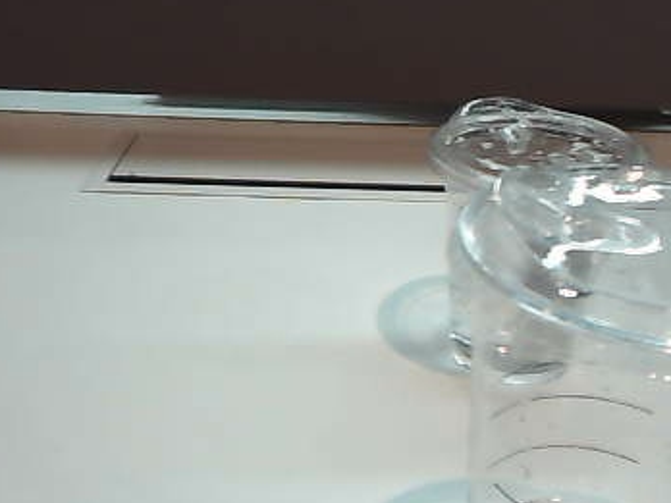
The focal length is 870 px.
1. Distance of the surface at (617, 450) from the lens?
0.194 m
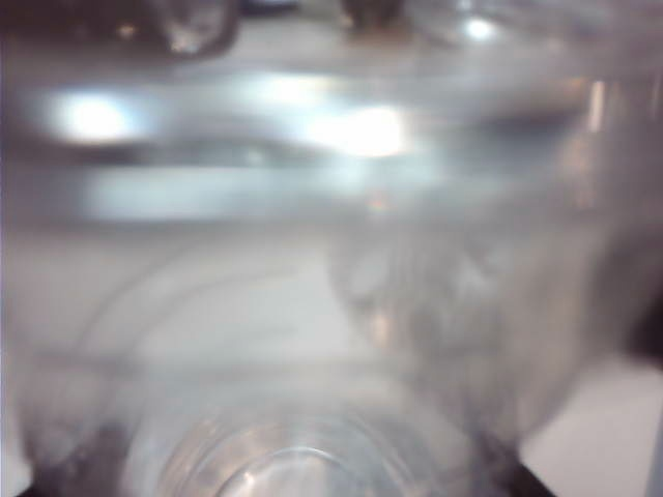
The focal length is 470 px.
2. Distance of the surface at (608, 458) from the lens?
0.160 m
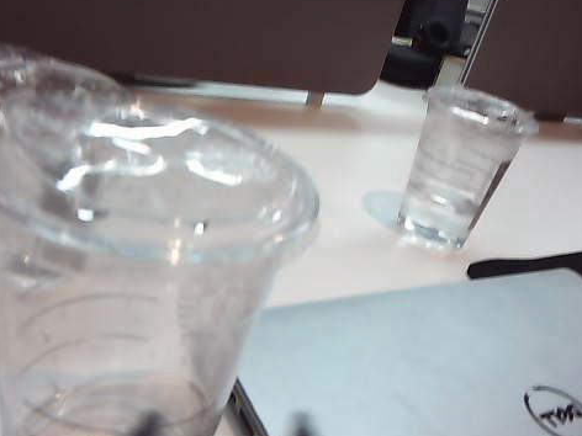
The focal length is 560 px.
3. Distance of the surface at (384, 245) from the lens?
0.477 m
